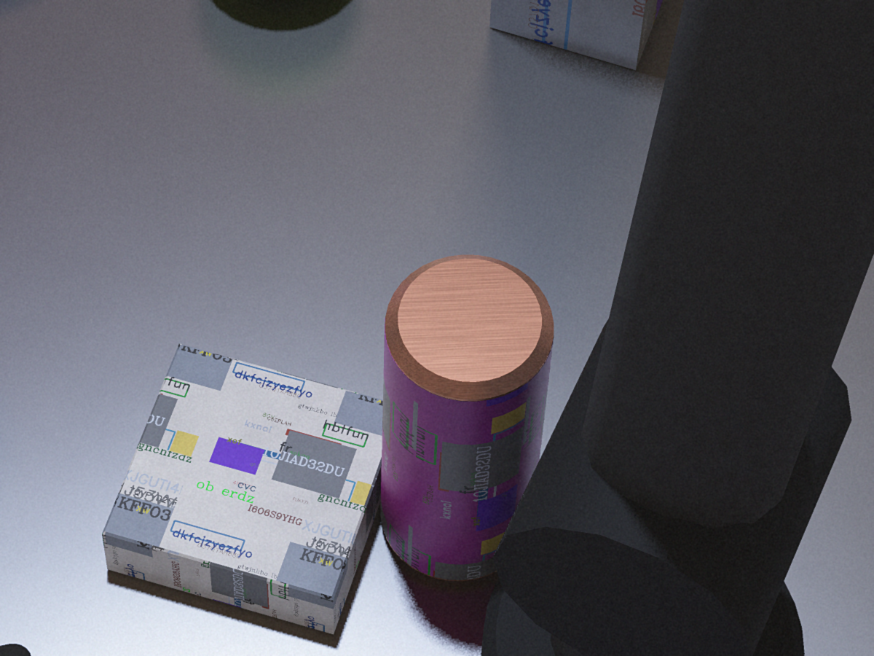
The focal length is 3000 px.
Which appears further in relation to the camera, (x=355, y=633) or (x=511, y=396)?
(x=355, y=633)

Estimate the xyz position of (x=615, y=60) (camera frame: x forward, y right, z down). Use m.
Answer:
(1.150, 0.068, -0.103)

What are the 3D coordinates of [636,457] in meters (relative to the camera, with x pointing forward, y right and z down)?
(0.833, 0.055, 0.036)

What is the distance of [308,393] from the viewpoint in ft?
3.419

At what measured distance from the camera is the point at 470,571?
102.7 centimetres

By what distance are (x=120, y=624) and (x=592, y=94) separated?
0.920 feet

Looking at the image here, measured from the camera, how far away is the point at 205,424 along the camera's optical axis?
1035 millimetres

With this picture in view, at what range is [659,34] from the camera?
116.1 cm

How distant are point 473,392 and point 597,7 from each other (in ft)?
0.822

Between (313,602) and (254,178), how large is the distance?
0.618ft

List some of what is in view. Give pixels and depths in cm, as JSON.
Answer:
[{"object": "can", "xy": [461, 410], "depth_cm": 93.1}]

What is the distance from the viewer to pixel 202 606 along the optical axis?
3.381 ft

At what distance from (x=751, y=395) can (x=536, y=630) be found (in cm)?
22.6

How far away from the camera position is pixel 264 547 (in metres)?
1.011

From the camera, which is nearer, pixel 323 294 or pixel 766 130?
pixel 766 130

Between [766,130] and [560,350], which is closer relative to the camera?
[766,130]

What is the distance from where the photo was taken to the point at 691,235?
733mm

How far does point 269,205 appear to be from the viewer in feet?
3.660
